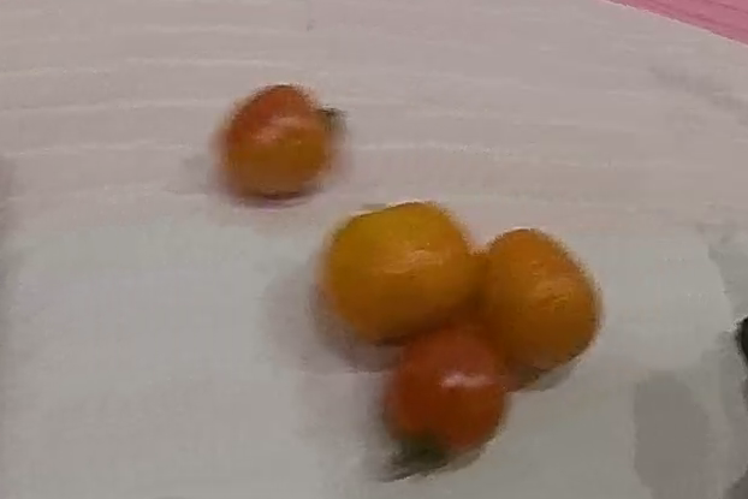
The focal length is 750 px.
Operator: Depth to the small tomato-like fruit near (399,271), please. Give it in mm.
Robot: Somewhere near 169 millimeters.
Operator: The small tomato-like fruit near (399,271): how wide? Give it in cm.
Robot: Something like 3.6 centimeters.
